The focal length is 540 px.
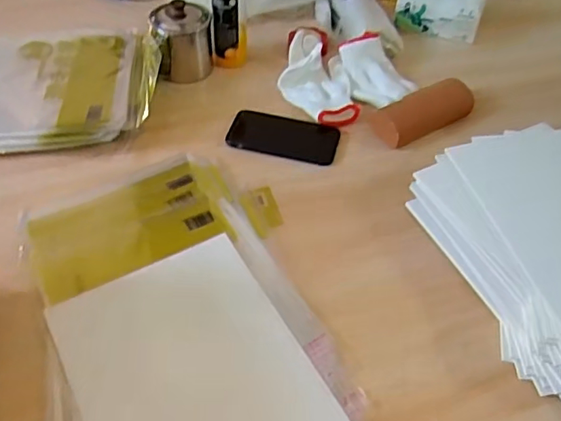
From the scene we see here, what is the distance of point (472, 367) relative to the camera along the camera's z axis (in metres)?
0.54

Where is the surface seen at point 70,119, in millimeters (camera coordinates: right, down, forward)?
(-280, -121, 723)

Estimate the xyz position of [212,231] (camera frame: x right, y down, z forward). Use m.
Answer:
(-0.080, 0.025, 0.638)

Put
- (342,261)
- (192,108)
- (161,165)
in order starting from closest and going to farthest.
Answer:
(342,261)
(161,165)
(192,108)

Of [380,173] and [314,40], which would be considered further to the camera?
[314,40]

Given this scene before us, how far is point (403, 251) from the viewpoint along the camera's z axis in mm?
631

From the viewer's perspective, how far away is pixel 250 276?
0.58 meters

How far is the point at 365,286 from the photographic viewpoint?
597mm

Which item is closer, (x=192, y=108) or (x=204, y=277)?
(x=204, y=277)

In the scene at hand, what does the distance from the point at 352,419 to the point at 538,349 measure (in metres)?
0.19

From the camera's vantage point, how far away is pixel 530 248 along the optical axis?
0.63 meters

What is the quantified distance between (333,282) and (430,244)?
12.9 cm

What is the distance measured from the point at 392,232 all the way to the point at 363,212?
0.04 metres

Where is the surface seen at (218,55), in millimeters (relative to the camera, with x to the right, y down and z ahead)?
(-96, -241, 840)

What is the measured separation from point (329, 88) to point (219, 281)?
37.2cm

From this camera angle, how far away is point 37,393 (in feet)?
1.64

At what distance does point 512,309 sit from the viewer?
552mm

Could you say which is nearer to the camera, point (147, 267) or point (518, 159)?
point (147, 267)

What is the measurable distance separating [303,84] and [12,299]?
19.53 inches

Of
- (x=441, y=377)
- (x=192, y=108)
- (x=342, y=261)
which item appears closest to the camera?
(x=441, y=377)

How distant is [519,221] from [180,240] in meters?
0.40

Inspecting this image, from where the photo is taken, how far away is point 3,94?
74.2cm

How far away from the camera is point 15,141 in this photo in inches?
27.49
